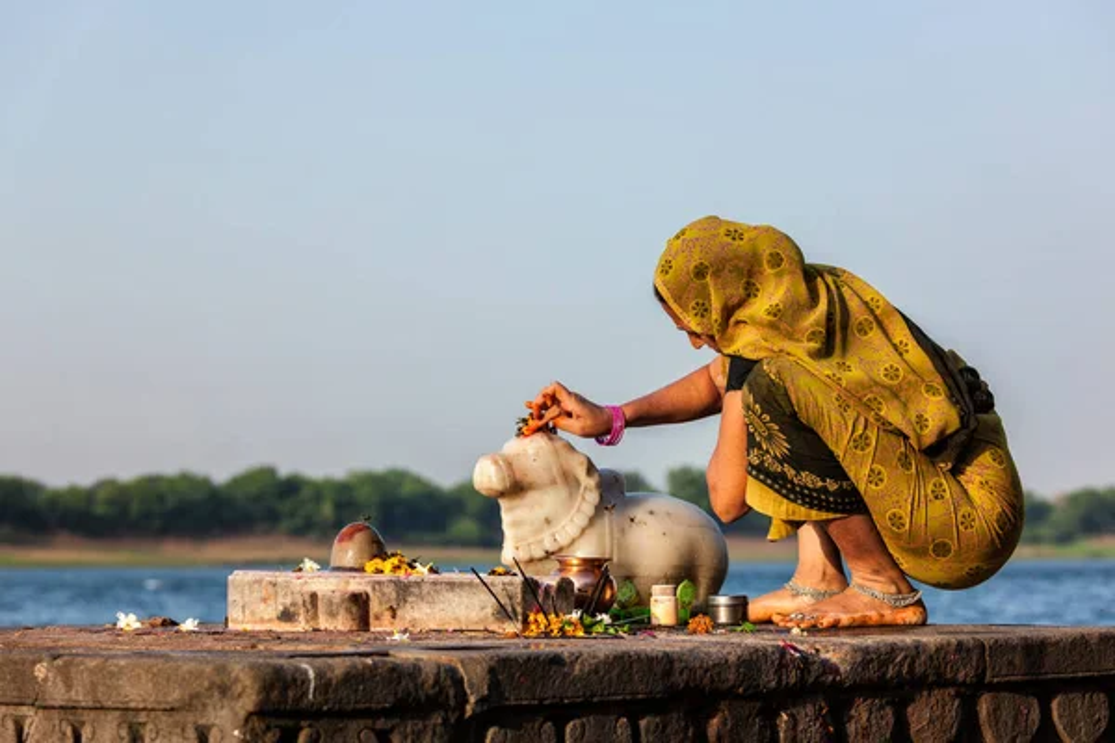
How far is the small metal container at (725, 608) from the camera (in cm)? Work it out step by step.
Edges: (707, 608), (747, 608)
Actual size ≈ 13.0 cm
Size in the image = 747 − 707 = 40 px
Focal length ≈ 3300 px
Depth = focal length × actual size / size in the image = 3300 × 13.0 / 40 = 1072.5 cm
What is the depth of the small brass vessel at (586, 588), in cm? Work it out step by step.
Edges: (559, 578), (613, 578)
Actual size ≈ 17.5 cm
Size in the image = 613 − 559 = 54 px
Depth = focal length × actual size / size in the image = 3300 × 17.5 / 54 = 1069.4 cm
